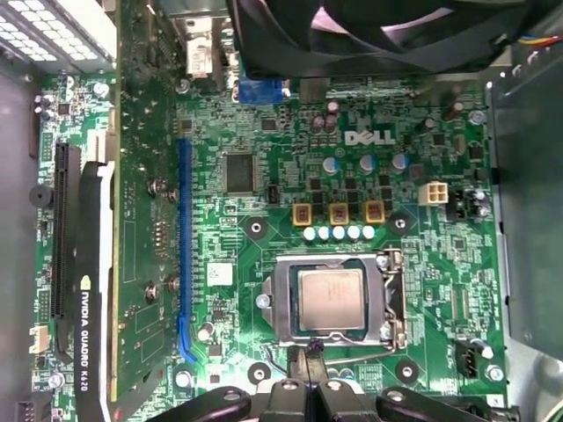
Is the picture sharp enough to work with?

Yes, it's a bit soft but well lit, and the larger parts and logos are readable.

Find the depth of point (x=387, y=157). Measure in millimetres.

~184 mm.

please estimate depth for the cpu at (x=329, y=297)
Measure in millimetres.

~174 mm.

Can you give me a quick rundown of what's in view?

It's a look down into an open Dell desktop case with a green board inside. A CPU sits in its socket with no cooler on it, an Nvidia Quadro K620 card is installed on the left, and a black fan is at the top. The dark gripper reaches in from the bottom edge, with its tip over the lower edge of the socket.

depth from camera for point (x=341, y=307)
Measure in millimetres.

~173 mm.

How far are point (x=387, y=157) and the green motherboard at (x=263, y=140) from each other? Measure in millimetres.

~66 mm.

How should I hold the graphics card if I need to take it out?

By its edges, after releasing any latch.

